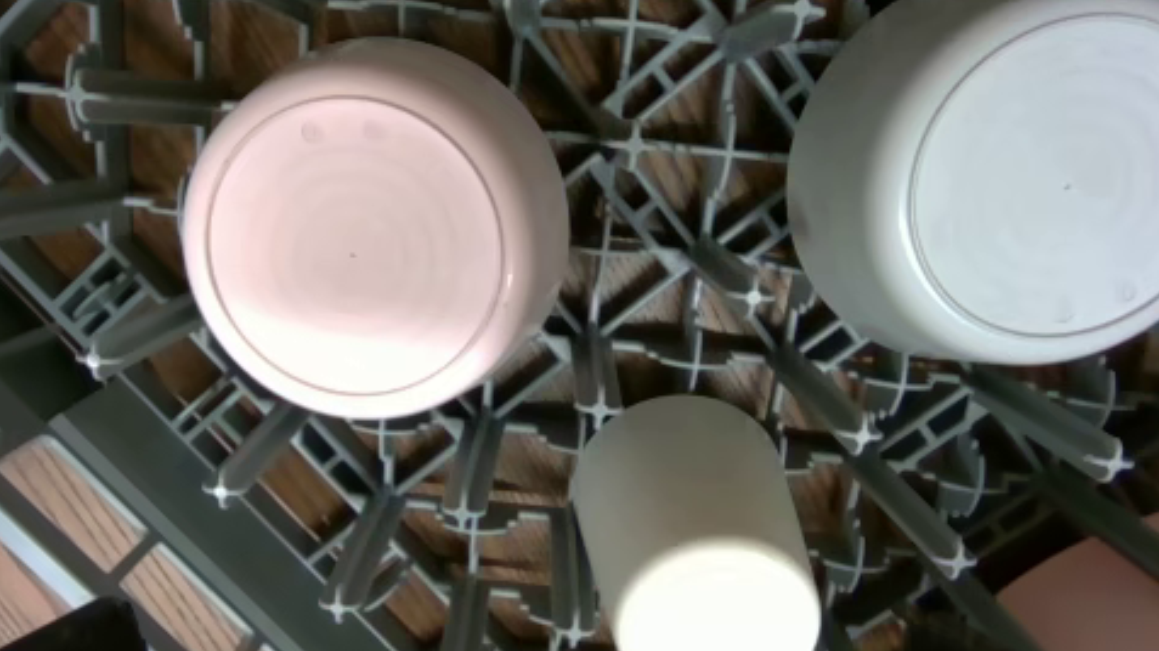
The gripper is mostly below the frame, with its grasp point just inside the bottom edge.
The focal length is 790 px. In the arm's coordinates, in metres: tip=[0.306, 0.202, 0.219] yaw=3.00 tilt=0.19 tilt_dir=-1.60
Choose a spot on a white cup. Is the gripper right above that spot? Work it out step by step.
White cup: pixel (686, 518)
Spot straight below the gripper: (532, 350)
Gap right in the image ≈ 0.043 m
Gap up in the image ≈ -0.039 m
Image right, in the arm's axes = (cos(yaw), sin(yaw)) = (cos(3.00), sin(3.00)) = (-0.990, 0.141)
Image up, in the arm's axes = (-sin(yaw), cos(yaw)) = (-0.141, -0.990)
Move = gap right × image right + gap up × image up = 0.043 × (-0.990, 0.141) + (-0.039) × (-0.141, -0.990) = (-0.037, 0.045) m
Goal = tip + move = (0.306, 0.202) + (-0.037, 0.045) = (0.269, 0.247) m
Length of the move = √((-0.037)² + 0.045²) = 0.058 m
Lined up (within 0.02 m)? 0.058 ≥ 0.02, so no
